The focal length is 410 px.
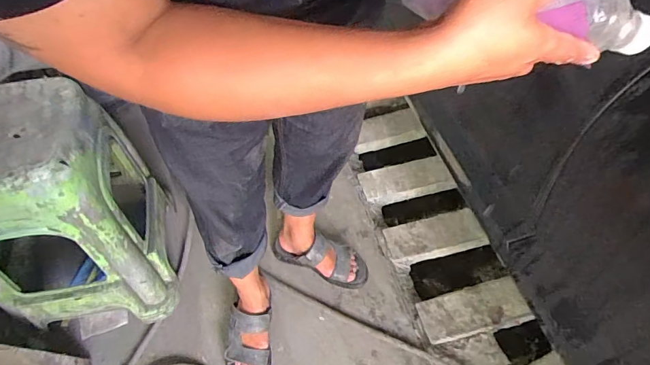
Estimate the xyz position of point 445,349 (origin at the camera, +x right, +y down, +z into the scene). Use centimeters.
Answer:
(29.0, 40.5, 101.1)

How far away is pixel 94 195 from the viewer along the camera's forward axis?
0.72 metres

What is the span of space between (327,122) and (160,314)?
651mm

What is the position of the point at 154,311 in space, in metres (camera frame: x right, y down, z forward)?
(-0.410, 0.311, 0.943)

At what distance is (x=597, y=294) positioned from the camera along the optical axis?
0.61 meters

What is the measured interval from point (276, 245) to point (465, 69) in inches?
35.42

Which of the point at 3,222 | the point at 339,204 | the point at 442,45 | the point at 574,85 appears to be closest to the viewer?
the point at 442,45

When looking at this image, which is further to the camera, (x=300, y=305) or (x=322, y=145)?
(x=300, y=305)

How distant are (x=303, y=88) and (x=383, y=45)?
61mm

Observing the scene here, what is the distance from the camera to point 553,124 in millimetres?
622

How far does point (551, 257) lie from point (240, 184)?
0.52 meters

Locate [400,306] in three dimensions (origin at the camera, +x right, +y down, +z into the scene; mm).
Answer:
(189, 315, 1047)

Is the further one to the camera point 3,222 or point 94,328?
point 94,328

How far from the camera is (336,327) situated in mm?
1010

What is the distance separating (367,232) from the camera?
1.18 meters

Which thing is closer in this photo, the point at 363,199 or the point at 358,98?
the point at 358,98

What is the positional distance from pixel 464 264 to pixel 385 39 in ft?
3.94

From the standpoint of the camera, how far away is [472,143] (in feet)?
2.90

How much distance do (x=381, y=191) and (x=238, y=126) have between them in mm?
789

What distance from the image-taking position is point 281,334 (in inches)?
38.79

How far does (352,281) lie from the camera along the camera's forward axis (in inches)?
41.30

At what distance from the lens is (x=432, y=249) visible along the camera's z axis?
116.1 cm

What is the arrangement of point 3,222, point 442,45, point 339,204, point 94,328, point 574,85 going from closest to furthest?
point 442,45, point 574,85, point 3,222, point 94,328, point 339,204
